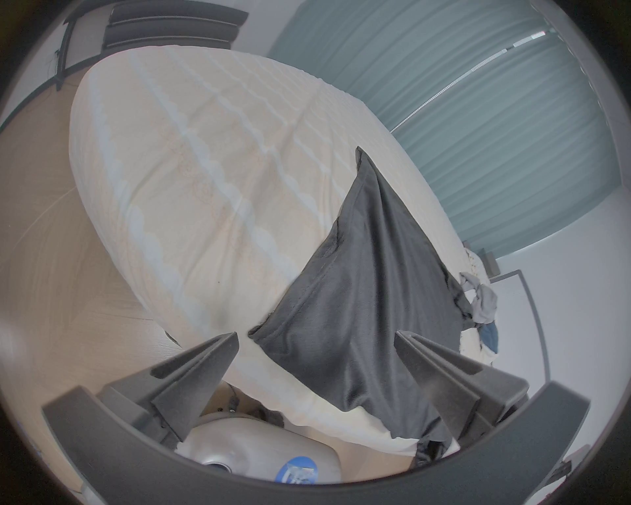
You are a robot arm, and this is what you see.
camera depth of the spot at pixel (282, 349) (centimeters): 10.9
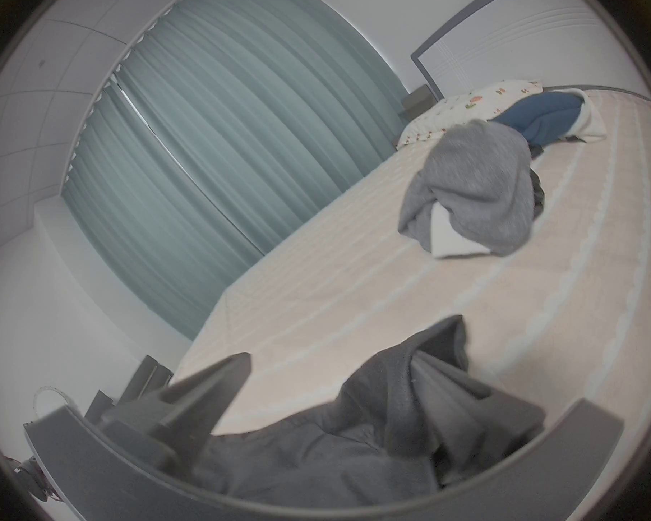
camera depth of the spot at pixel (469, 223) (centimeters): 17.3
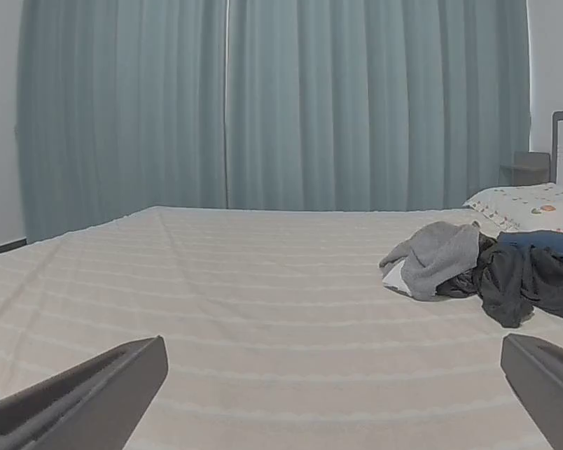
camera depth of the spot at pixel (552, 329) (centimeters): 50.1
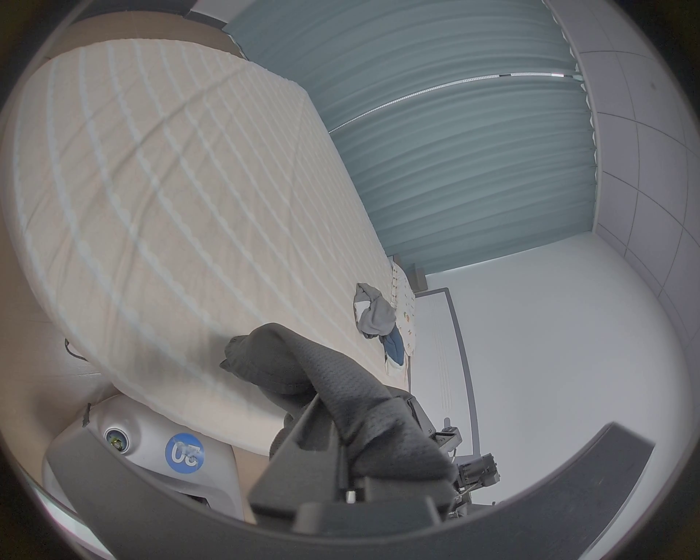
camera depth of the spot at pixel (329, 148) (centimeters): 99.0
